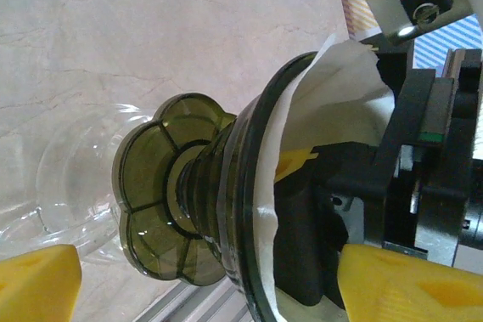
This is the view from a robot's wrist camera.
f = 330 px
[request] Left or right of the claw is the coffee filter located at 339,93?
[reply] Right.
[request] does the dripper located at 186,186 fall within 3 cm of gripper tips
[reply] no
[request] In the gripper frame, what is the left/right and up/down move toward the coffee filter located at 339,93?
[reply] It's 5 cm to the right and 3 cm up.
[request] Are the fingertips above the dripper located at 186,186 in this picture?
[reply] No.
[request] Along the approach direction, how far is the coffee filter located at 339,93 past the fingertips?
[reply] Looks like 5 cm.
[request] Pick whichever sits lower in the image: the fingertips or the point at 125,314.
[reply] The point at 125,314 is lower in the image.
